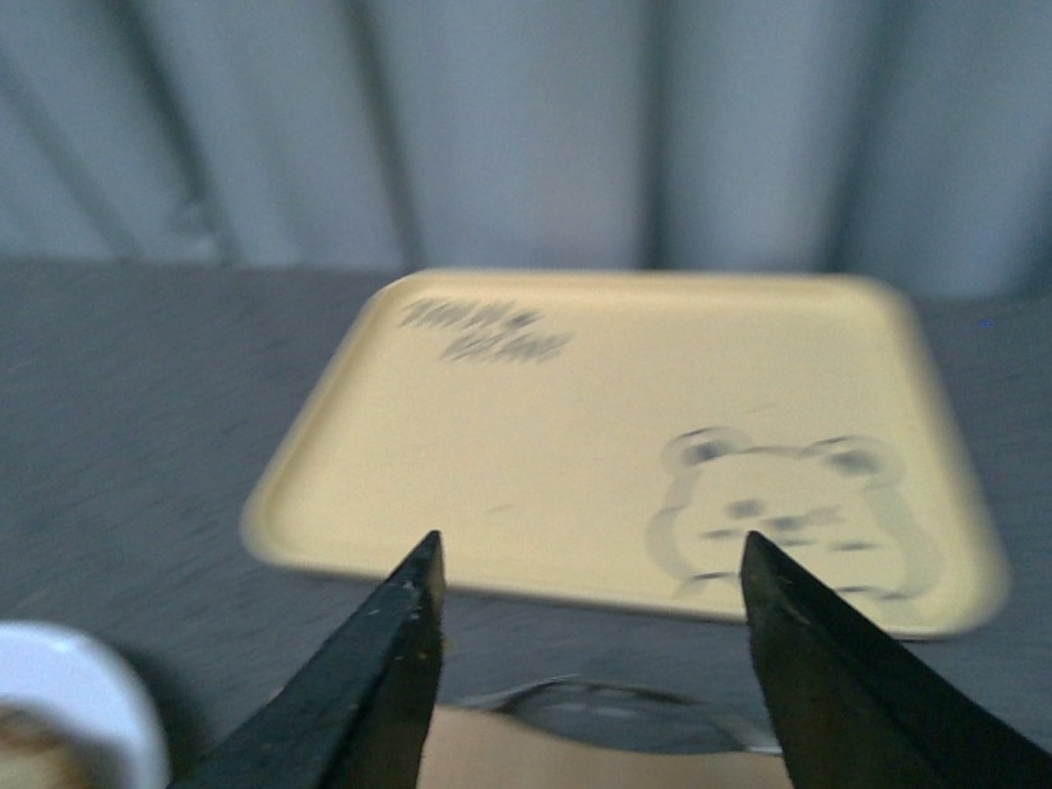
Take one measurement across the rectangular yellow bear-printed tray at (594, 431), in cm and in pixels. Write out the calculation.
Physical span ≈ 32.7 cm
Edges: (309, 402), (967, 465)
Apparent span = √((967 - 309)² + (465 - 402)²) = 661 px
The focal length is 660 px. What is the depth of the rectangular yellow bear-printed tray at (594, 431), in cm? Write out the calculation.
Distance = focal length · physical span / apparent span = 660 · 32.7 / 661 = 32.7 cm
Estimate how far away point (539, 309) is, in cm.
41.6
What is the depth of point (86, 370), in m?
0.438
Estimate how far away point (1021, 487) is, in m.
0.280
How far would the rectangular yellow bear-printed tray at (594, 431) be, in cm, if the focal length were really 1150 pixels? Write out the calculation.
Distance = focal length · physical span / apparent span = 1150 · 32.7 / 661 = 56.9 cm
